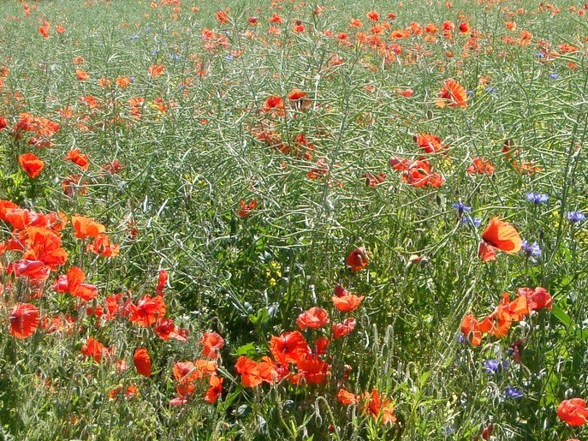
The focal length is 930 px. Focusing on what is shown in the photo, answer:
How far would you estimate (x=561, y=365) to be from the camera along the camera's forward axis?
221 cm

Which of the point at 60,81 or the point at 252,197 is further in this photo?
the point at 60,81

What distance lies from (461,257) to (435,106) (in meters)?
1.12

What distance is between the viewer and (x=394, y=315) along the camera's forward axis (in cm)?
256

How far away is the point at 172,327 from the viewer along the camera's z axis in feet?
7.16

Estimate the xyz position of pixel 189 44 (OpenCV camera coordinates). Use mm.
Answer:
(-611, -1033, 5604)

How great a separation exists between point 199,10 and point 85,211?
6908mm

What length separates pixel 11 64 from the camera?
565 cm

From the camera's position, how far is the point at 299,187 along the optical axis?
9.80ft

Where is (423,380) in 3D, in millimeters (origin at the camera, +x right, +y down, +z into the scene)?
(285, 353, 2022)

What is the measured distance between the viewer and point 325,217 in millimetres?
2707

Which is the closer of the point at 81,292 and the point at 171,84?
the point at 81,292

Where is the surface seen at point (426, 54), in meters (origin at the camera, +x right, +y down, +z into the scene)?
(0.68, -0.85, 4.81)

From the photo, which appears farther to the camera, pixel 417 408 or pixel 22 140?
pixel 22 140

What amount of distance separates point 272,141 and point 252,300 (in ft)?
2.29

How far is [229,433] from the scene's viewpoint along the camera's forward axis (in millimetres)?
2295

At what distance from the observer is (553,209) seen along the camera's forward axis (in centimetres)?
258

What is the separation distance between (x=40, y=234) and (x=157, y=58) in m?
3.33

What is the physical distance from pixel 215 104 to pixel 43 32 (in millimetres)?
2965

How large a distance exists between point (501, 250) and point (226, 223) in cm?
114

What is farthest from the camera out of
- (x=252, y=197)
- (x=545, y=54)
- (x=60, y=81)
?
(x=60, y=81)

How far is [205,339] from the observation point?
2.13 meters

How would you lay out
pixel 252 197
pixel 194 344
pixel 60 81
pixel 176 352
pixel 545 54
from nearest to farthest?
pixel 194 344 < pixel 176 352 < pixel 252 197 < pixel 545 54 < pixel 60 81
